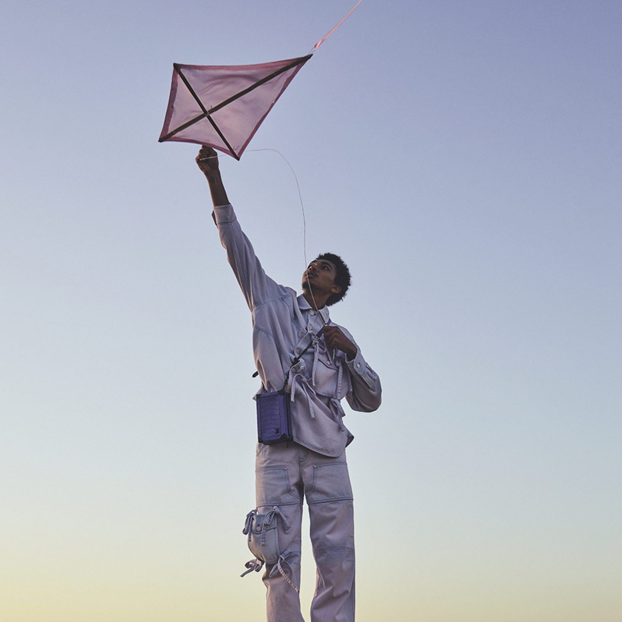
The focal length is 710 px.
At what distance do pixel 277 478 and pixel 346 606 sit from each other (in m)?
0.91

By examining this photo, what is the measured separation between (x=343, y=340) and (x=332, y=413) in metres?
0.54

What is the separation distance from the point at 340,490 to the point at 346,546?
0.36m

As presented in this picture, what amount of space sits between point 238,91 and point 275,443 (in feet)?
8.30

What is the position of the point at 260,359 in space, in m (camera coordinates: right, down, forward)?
(-0.35, 0.34, 4.96)

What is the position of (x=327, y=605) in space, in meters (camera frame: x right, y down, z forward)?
(0.10, 1.88, 4.56)

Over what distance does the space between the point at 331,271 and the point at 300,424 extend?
4.96ft

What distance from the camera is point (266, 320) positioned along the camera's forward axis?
5047 mm

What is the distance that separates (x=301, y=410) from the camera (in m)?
4.89

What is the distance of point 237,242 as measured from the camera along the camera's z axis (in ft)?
16.3

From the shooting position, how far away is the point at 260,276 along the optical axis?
515 centimetres

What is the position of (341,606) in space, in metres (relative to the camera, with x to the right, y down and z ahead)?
(0.20, 1.88, 4.54)

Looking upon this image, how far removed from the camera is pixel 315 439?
481 centimetres

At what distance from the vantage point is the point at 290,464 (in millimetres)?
4750

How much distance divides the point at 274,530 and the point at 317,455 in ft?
1.86

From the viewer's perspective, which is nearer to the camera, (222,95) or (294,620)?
(294,620)

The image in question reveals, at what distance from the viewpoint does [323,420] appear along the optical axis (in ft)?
16.2

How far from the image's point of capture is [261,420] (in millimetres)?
4805

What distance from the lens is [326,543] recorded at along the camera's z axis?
15.3ft

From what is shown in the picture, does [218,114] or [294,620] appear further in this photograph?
[218,114]
